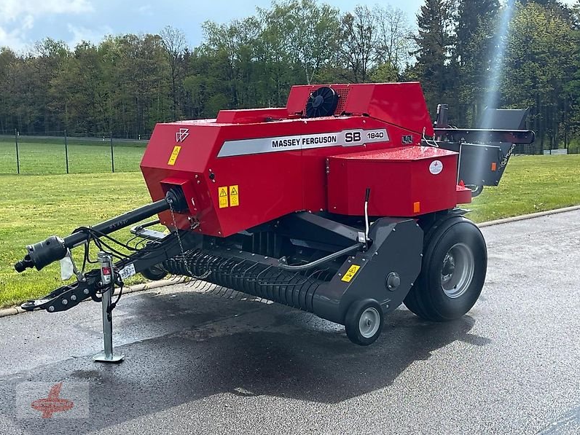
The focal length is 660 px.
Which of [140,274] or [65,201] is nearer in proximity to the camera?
[140,274]

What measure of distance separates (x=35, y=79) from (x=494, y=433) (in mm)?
70471

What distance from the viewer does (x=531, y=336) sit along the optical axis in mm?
5508

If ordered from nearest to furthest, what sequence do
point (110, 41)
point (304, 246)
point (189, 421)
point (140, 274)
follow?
point (189, 421) < point (304, 246) < point (140, 274) < point (110, 41)

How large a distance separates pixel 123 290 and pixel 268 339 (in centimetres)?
207

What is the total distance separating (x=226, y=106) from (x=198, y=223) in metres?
56.5

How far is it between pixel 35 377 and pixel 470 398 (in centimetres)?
298

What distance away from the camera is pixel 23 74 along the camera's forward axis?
67304 millimetres

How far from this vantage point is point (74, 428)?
3.88m

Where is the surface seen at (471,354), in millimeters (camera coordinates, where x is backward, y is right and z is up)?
(-5114, 1414, -1065)

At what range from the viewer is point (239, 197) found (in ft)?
16.3

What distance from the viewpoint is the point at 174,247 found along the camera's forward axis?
5.36 m

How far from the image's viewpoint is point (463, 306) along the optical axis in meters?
5.95

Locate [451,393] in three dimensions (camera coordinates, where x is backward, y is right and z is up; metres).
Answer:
(-4.40, 1.08, -1.18)

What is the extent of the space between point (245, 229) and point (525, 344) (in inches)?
96.1

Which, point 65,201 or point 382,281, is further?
point 65,201

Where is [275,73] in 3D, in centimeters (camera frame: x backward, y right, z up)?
(-5802, -132, 1273)

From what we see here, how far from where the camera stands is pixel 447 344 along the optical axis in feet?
17.5

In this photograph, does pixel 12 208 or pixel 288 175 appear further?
pixel 12 208

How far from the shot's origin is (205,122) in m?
5.75

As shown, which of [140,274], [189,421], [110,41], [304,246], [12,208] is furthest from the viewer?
[110,41]

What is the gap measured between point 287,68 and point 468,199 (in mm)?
53392

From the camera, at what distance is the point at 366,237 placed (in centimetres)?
502
